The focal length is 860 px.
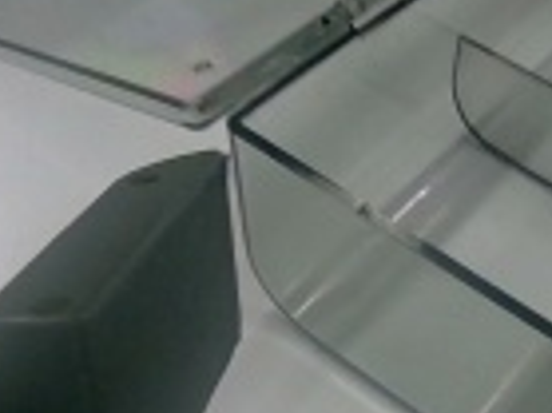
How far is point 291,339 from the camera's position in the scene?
157 millimetres

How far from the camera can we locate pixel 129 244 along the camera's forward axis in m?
0.084

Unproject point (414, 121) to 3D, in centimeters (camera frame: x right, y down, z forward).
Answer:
(2.9, -1.8, 17.9)

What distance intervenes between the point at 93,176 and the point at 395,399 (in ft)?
0.255

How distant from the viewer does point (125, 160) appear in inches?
7.36

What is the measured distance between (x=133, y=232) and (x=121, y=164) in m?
0.102

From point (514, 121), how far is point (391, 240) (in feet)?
0.228

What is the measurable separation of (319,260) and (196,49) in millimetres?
92

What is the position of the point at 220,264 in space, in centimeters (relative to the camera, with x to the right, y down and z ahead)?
(-0.6, 0.6, 9.9)

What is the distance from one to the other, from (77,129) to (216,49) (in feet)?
0.124

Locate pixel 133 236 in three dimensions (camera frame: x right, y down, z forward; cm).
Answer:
(-1.3, 0.3, 8.6)

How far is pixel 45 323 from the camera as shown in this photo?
0.238ft

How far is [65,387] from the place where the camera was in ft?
0.243

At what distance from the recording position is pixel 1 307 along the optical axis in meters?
0.075

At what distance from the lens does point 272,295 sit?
0.156m

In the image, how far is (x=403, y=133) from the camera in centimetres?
17.8

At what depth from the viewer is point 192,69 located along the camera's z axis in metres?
0.206

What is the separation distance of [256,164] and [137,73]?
0.276ft
